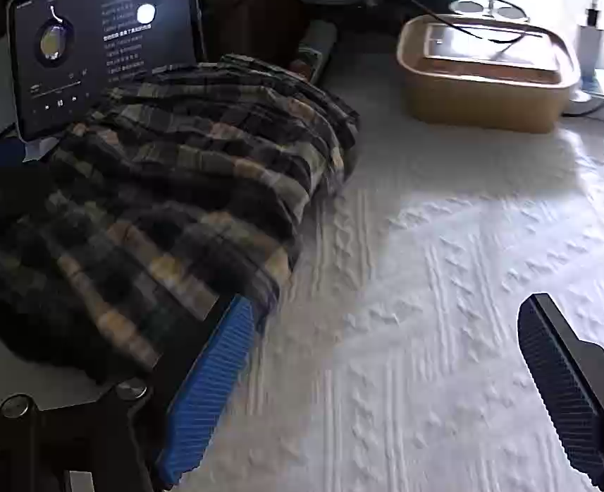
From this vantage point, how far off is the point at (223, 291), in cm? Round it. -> 22cm.
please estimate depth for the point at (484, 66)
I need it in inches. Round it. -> 13in.
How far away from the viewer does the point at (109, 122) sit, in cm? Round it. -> 32cm.
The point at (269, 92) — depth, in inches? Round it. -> 12in.
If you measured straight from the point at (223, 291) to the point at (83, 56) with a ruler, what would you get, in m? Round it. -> 0.36m.
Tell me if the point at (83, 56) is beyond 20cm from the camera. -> Yes.
